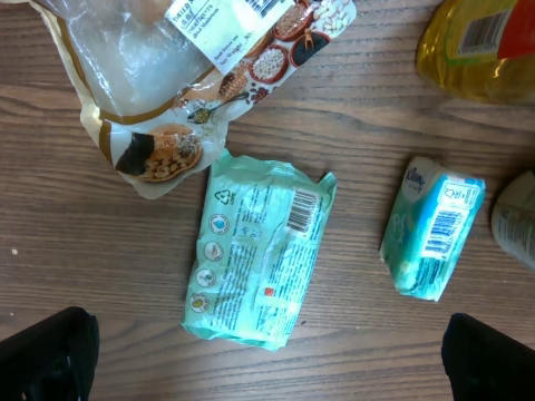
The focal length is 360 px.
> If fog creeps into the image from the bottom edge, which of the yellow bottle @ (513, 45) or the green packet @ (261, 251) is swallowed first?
the green packet
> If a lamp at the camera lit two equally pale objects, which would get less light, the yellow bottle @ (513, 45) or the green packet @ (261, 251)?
the green packet
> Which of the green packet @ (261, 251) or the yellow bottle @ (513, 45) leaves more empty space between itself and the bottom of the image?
the yellow bottle
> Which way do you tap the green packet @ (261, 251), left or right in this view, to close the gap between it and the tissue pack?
right
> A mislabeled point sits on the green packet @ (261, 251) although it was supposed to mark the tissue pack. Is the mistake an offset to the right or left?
left
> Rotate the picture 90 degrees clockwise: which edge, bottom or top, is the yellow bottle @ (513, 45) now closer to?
bottom
